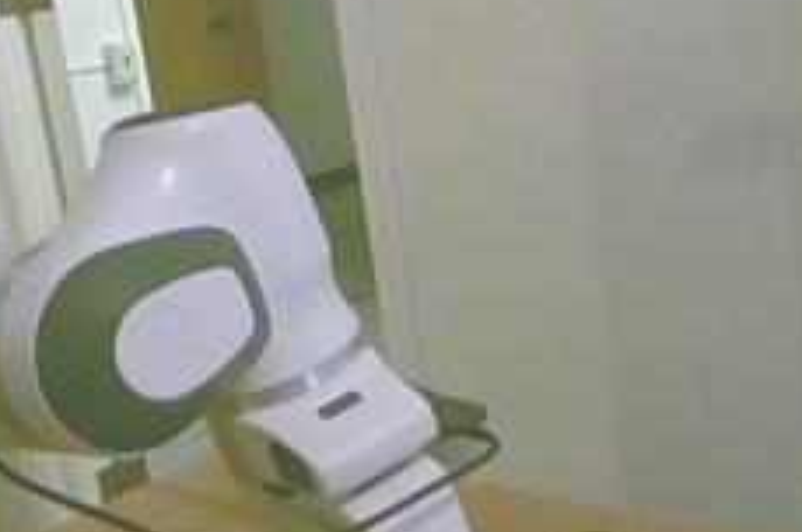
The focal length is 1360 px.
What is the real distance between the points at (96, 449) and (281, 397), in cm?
9.8
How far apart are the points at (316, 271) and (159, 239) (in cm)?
8.6
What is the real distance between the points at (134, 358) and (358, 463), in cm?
11.1
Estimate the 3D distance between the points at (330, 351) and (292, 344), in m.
0.02
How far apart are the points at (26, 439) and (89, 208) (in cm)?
10.2
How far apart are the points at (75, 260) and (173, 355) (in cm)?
5.5
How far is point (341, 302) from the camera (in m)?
0.65
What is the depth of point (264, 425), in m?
0.63
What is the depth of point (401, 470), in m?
0.62
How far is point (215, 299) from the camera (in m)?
0.57
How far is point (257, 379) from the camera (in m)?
0.62
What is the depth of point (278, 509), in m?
0.72
